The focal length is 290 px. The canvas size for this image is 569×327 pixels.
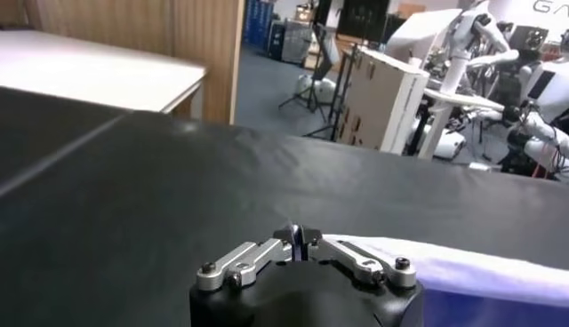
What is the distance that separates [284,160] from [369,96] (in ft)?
3.957

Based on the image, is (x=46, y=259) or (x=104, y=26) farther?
(x=104, y=26)

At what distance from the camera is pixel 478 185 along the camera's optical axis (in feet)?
1.813

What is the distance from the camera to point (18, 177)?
13.66 inches

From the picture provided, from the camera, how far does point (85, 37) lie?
4.055 feet

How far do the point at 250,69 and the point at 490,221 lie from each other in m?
4.998

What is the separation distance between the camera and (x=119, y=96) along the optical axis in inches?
25.96

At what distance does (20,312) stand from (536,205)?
2.367 feet

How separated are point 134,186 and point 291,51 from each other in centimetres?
640.0

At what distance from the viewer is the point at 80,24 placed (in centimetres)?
121.2

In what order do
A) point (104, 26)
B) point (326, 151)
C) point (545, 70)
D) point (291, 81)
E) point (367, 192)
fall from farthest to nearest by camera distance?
1. point (291, 81)
2. point (545, 70)
3. point (104, 26)
4. point (326, 151)
5. point (367, 192)

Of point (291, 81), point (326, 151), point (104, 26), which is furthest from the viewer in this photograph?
point (291, 81)

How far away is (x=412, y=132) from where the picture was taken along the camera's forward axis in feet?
9.430

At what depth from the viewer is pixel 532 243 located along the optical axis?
41.7 centimetres

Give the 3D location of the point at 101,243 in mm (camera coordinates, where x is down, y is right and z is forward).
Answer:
(78, -179, 283)

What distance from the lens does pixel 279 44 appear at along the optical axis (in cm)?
650.7

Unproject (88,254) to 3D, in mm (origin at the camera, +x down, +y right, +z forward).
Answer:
(84, -184, 270)

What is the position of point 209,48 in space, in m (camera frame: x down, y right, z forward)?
(-0.431, -0.281, 1.083)

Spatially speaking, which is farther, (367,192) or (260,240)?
(367,192)

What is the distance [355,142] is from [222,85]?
93.0 cm

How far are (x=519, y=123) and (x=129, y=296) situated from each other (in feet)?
6.130

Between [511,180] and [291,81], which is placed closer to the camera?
[511,180]

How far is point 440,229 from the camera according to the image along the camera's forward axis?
404 millimetres
